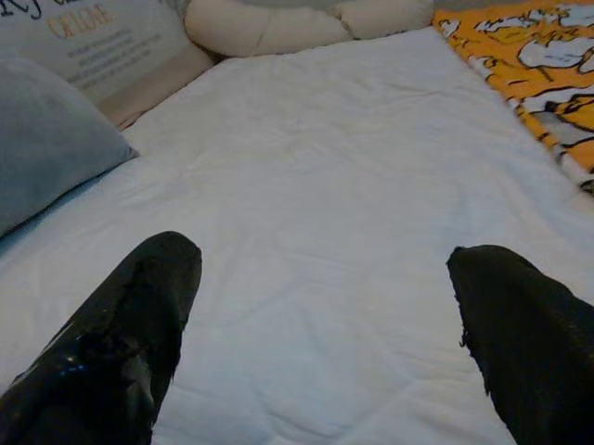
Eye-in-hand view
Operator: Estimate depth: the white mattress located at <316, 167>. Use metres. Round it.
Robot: Around 0.50 metres.
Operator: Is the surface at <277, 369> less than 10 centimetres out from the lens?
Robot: no
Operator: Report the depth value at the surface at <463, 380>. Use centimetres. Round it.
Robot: Roughly 25 centimetres from the viewpoint.
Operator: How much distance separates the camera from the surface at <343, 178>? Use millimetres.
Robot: Roughly 467 millimetres.
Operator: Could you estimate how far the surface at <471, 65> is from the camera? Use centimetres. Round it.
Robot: Roughly 71 centimetres from the viewpoint.
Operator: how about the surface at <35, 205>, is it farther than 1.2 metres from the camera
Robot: no
